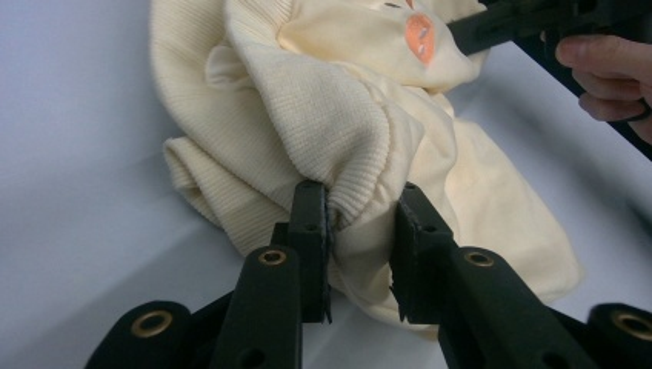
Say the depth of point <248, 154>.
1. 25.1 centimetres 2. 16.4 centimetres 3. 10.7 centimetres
3. 10.7 centimetres
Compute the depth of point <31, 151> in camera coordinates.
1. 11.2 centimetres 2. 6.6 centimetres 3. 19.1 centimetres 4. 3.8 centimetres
1. 11.2 centimetres
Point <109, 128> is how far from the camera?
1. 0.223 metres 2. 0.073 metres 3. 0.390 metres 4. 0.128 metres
4. 0.128 metres
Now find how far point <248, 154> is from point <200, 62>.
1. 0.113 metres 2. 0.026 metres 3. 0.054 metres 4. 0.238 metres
3. 0.054 metres
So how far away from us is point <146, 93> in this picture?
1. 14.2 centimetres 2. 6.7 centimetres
1. 14.2 centimetres
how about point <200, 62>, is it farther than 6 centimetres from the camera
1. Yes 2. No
1. Yes
